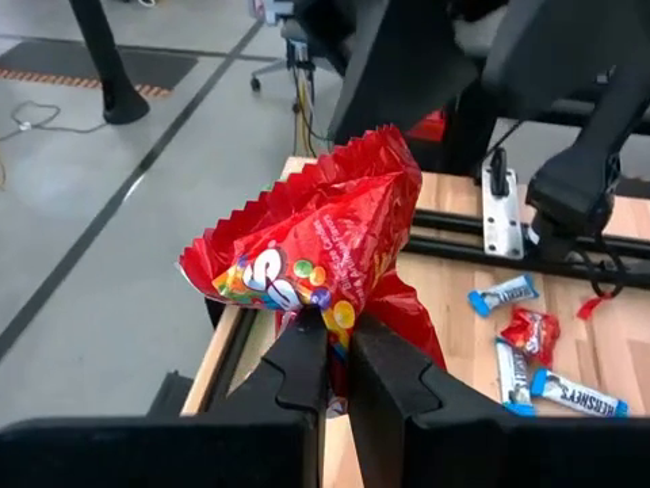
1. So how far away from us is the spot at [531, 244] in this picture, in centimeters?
61.4 centimeters.
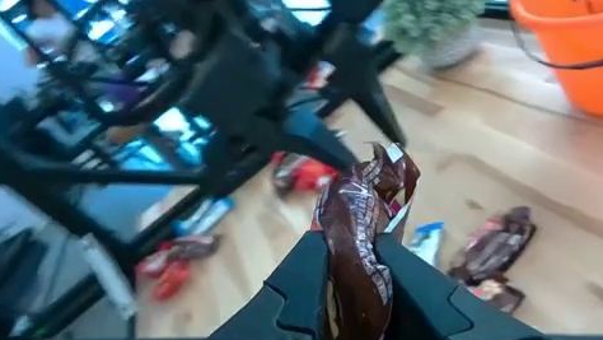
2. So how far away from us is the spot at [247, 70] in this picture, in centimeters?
22.6 centimeters.
